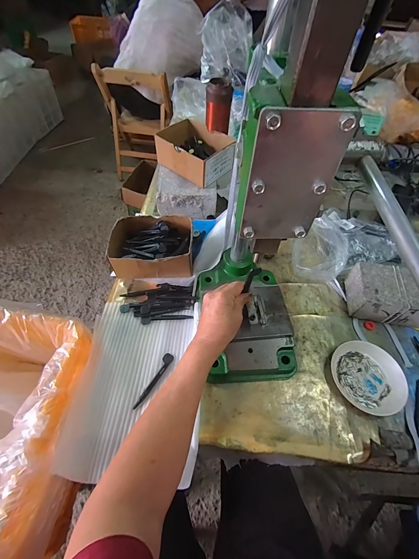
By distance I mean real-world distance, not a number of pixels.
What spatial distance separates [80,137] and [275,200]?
2.096 meters

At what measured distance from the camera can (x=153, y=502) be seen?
0.245 meters

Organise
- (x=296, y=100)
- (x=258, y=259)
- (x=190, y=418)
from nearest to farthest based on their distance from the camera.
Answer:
(x=296, y=100) < (x=190, y=418) < (x=258, y=259)

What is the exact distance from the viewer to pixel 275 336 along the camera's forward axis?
1.456 feet

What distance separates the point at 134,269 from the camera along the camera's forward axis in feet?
1.728

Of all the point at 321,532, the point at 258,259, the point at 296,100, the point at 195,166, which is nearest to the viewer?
the point at 296,100

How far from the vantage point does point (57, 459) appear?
35.4 cm

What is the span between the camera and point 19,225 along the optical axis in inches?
52.06

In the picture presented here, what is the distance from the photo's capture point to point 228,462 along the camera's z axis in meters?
0.400

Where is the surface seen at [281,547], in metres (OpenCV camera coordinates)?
(0.098, 0.367, 0.361)

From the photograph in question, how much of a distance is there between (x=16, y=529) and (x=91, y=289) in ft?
3.046

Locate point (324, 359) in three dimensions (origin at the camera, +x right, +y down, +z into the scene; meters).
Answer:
(0.203, 0.140, 0.466)

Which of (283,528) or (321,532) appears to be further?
(321,532)

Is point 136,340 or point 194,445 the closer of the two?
point 194,445

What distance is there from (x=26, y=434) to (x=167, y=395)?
21.6 centimetres

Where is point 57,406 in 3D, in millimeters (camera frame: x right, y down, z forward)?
(-225, 188, 390)

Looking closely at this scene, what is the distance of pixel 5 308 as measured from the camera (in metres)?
0.454

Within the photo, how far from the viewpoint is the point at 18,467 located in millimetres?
329

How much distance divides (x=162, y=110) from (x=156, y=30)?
301 millimetres

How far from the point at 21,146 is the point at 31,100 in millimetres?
316

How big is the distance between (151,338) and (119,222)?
25.7cm

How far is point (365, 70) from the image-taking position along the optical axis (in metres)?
1.119
